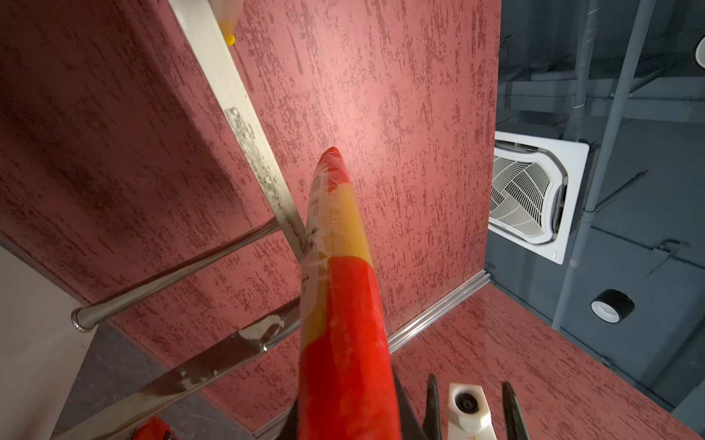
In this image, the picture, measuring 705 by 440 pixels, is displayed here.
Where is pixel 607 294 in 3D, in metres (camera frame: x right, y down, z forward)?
(1.792, 0.491, 1.718)

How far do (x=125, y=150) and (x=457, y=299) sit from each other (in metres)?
0.992

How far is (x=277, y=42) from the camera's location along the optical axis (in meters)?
0.392

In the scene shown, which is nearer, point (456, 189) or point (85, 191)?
point (85, 191)

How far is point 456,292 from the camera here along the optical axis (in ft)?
3.045

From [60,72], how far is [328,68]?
35.8 cm

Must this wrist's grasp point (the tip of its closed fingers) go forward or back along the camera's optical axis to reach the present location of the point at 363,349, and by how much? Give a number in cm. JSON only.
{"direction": "back", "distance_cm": 3.3}

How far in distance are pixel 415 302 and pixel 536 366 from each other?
14.41 inches

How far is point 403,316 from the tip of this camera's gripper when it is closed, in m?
0.826

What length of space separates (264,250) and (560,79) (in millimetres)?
2297

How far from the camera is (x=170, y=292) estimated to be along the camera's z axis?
1.563 feet

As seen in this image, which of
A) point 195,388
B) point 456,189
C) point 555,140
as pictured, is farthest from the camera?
point 555,140

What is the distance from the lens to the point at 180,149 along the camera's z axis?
39.3cm

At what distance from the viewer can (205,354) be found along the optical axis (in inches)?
9.03

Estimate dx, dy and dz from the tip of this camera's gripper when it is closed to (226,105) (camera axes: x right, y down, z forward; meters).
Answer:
(-0.062, -0.105, 0.032)

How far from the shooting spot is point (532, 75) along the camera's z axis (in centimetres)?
189.5

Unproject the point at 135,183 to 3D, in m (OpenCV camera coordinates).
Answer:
(-0.334, -0.051, 0.387)

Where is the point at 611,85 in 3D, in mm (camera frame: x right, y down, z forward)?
(1605, -762, 1516)

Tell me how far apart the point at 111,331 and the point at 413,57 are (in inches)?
28.20

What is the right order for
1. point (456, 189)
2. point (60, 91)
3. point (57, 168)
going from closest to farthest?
point (60, 91) < point (57, 168) < point (456, 189)

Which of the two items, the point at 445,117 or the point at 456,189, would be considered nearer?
the point at 445,117

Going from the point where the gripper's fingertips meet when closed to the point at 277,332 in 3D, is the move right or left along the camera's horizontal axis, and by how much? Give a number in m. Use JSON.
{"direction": "left", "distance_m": 0.066}

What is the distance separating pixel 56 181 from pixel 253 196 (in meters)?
0.261

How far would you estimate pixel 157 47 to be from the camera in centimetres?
33.8

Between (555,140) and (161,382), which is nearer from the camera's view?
(161,382)

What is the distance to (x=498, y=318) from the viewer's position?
0.848 meters

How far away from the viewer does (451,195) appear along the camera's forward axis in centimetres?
69.6
